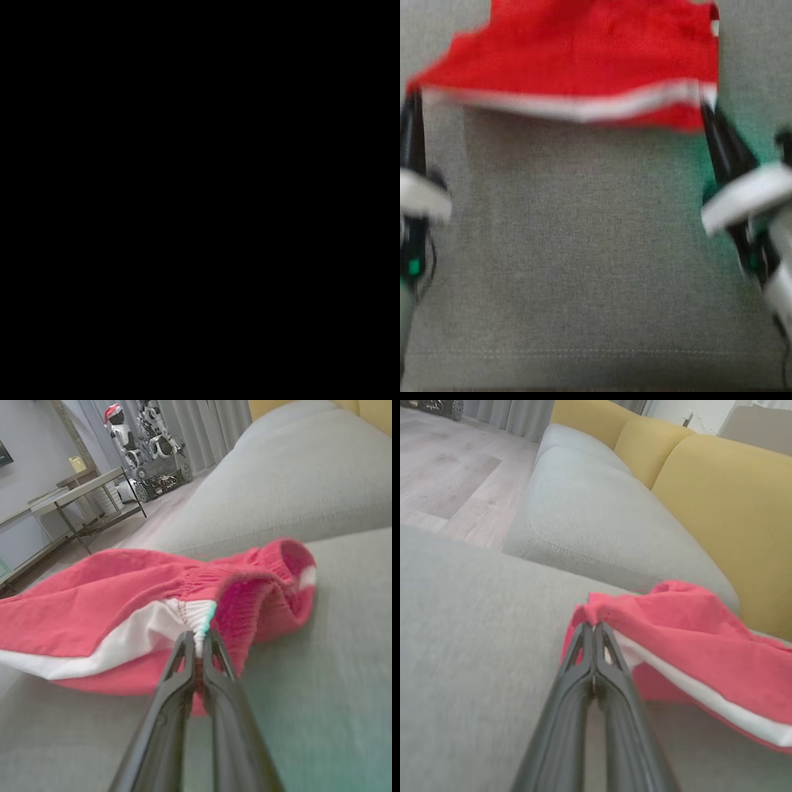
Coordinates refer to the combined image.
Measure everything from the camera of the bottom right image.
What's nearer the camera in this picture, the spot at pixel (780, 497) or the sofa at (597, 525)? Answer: sofa at (597, 525)
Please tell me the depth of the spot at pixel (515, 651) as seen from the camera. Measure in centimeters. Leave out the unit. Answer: 20.6
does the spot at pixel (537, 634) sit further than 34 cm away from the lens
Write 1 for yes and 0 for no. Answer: 0
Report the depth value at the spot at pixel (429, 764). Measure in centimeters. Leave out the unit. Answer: 12.8
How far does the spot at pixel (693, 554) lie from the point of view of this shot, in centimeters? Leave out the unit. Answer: 69.7
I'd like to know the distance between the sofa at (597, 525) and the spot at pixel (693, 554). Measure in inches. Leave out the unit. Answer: 11.1
